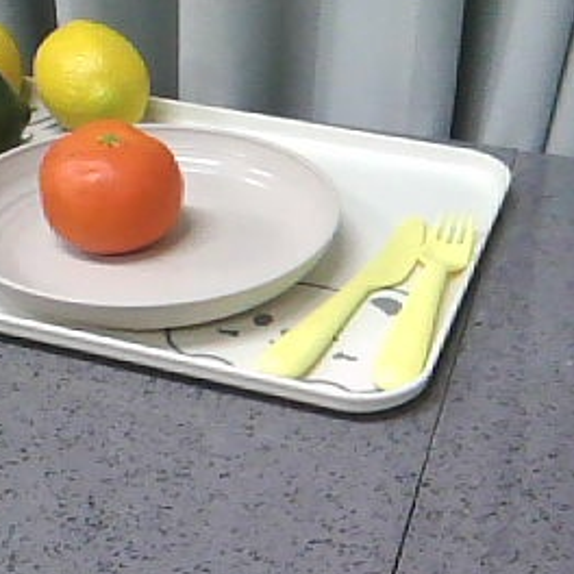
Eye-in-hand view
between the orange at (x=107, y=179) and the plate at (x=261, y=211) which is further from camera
the plate
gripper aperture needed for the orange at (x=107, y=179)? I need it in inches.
2.8 in
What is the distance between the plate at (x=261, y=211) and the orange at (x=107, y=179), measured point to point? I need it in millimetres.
111 mm
